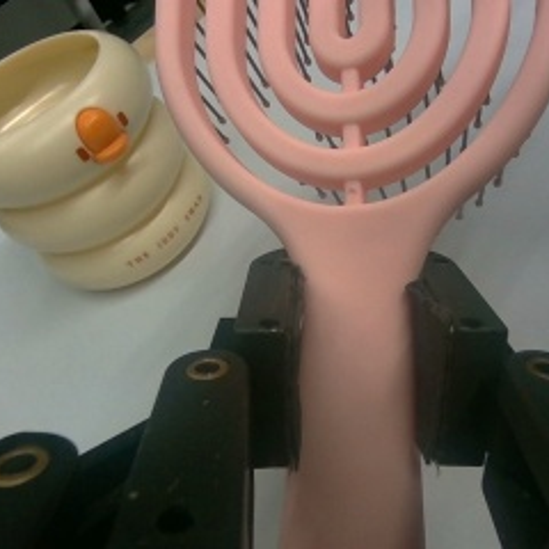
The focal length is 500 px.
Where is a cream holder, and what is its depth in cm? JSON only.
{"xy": [60, 145], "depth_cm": 19.7}
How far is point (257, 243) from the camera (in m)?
0.262
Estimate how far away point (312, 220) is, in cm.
8.9
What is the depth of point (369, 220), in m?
0.086
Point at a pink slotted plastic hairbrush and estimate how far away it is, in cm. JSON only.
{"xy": [357, 243], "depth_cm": 8.6}
